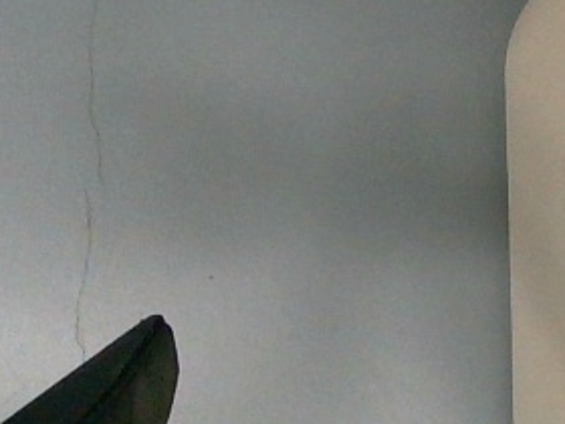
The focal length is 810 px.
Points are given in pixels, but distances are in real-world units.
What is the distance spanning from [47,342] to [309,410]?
95mm

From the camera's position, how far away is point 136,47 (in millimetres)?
300

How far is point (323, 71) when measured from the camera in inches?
11.53

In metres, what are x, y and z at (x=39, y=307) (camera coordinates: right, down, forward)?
(-0.083, 0.034, 0.301)

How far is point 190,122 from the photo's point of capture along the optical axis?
297 mm

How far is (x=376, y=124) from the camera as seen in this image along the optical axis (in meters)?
0.29

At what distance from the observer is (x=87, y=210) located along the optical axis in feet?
0.98

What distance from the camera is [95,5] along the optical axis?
0.989 feet

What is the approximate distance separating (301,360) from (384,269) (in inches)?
1.72

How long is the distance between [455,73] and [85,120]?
133 mm

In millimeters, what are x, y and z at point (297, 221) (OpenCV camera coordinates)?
(6, 3, 293)

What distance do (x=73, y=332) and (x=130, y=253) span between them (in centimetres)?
3.4

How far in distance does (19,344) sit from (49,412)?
0.23m

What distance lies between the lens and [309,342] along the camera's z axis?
0.956ft

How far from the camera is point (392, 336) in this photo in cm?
28.9

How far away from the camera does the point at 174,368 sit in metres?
0.11

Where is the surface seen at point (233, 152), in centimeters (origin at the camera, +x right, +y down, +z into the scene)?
(-1.7, -2.1, 29.5)

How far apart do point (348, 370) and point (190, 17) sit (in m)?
0.14
